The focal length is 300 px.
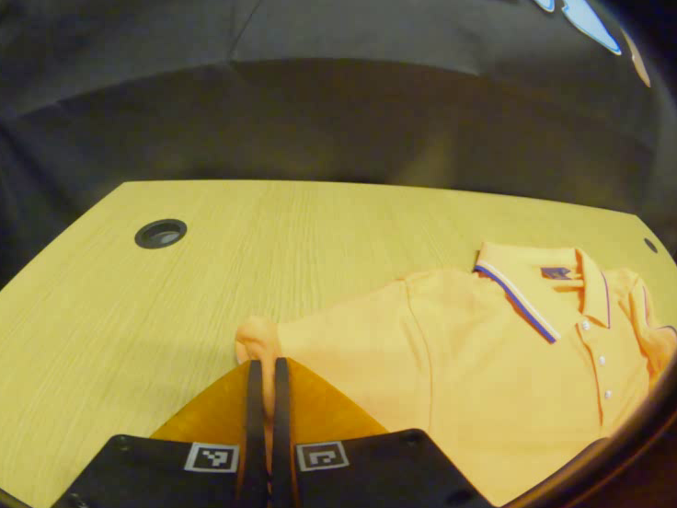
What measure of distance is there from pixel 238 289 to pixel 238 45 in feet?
1.07

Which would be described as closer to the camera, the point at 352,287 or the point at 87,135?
the point at 352,287

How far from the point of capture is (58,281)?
0.17 metres

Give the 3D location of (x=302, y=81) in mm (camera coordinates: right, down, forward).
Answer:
(-31, -235, 298)

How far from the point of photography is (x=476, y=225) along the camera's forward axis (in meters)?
0.32

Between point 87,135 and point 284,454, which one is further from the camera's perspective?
point 87,135

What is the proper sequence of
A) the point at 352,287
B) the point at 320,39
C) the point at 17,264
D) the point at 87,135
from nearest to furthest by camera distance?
the point at 352,287 < the point at 320,39 < the point at 87,135 < the point at 17,264

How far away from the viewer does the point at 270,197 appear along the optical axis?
13.11 inches

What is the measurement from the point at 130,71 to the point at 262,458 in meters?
0.49

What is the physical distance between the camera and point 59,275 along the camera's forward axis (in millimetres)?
179

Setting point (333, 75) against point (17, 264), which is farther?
point (17, 264)

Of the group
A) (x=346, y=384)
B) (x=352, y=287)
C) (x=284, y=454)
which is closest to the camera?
(x=284, y=454)

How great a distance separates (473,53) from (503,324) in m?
0.35

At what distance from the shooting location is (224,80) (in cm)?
28.9

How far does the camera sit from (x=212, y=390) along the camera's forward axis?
0.333 feet

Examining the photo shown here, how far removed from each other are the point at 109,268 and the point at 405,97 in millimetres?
391

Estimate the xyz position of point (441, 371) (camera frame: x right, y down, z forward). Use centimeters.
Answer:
(6.6, 8.0, 16.0)

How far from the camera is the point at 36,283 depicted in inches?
6.34

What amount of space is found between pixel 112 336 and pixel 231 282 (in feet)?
0.33

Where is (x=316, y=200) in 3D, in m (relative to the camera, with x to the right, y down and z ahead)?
(-0.024, -0.071, 0.336)

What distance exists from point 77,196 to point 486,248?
0.65 meters

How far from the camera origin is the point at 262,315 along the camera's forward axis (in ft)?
0.62

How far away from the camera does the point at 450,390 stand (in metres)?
0.15
